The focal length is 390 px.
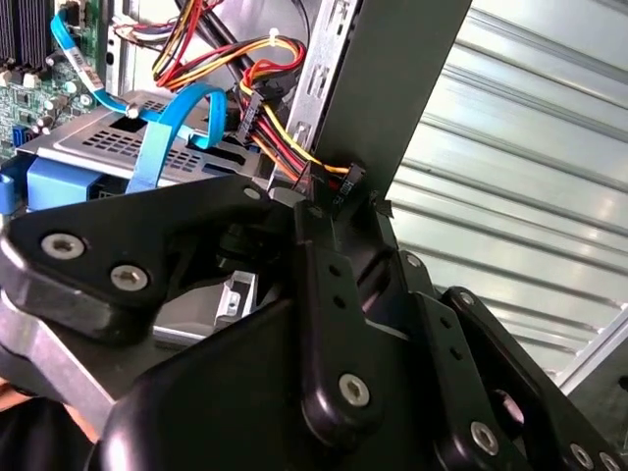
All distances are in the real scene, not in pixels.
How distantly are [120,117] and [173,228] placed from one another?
0.198 m

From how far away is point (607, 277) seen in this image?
41.3 centimetres

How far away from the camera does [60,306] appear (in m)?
0.064

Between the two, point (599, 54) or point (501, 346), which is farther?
point (599, 54)

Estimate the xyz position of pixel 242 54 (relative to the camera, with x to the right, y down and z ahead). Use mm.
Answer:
(-42, -108, 233)

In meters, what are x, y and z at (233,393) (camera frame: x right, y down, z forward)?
(-0.013, 0.026, 0.062)

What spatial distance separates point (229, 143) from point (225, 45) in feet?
0.202

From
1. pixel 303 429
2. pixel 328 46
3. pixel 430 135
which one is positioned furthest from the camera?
pixel 430 135

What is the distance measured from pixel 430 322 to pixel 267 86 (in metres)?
0.110

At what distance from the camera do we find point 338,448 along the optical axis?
61 millimetres

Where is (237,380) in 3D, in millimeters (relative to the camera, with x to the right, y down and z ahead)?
(-13, 25, 65)

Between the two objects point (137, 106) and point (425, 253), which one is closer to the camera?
point (137, 106)

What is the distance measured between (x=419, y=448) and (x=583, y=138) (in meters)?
0.363

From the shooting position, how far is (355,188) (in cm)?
16.1

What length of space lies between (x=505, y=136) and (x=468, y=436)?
1.058ft

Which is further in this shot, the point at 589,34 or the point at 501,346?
the point at 589,34

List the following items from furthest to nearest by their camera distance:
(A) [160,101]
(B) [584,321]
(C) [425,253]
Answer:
(B) [584,321], (C) [425,253], (A) [160,101]

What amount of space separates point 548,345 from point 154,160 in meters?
0.500

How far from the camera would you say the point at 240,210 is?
10.4cm

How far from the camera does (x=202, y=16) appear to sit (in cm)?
23.0

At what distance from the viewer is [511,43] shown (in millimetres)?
295

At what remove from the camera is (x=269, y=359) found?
0.071 meters

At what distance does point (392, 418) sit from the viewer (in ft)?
0.237
